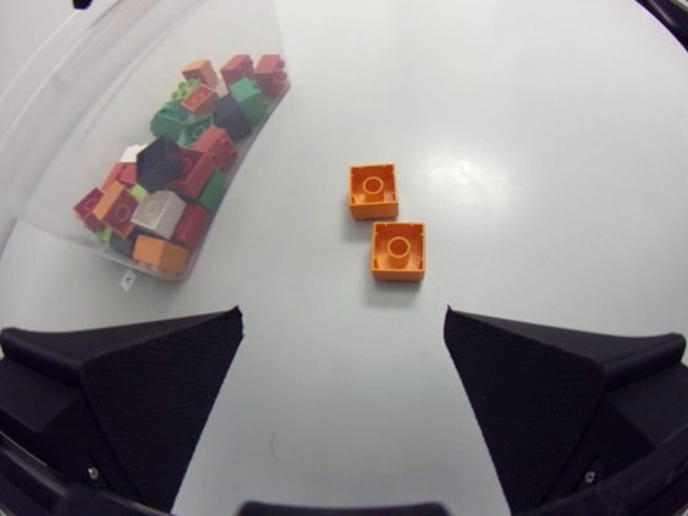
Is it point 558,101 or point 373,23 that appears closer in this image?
point 558,101

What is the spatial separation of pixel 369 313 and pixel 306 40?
31.8cm

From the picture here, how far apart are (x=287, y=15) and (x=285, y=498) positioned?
52.8cm

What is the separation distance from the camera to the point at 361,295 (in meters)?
0.208

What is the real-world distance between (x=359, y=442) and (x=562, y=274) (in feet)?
0.562

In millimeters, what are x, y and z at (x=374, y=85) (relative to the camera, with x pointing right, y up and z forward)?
(29, 160, 272)

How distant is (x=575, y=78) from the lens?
0.787ft

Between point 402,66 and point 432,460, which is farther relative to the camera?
point 402,66

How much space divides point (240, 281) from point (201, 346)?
0.146m

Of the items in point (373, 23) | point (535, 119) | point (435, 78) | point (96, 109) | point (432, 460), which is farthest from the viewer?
point (373, 23)

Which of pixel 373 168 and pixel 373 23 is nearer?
pixel 373 168

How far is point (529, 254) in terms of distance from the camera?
0.642ft

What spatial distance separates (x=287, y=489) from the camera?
170 mm

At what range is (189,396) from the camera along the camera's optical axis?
7.6 cm

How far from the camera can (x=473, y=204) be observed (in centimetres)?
21.5

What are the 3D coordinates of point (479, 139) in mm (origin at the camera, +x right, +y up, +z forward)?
(109, 93, 232)

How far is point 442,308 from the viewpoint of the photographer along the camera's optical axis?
19.5 cm

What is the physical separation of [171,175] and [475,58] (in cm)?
30.1

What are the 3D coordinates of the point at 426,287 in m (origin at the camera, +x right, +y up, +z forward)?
(0.052, -0.019, 0.202)

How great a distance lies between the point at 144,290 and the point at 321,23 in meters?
0.364

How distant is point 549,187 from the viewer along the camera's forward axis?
0.682 ft

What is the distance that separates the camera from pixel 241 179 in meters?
0.258

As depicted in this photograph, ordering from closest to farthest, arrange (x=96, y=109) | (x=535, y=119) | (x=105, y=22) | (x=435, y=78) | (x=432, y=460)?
(x=105, y=22), (x=96, y=109), (x=432, y=460), (x=535, y=119), (x=435, y=78)
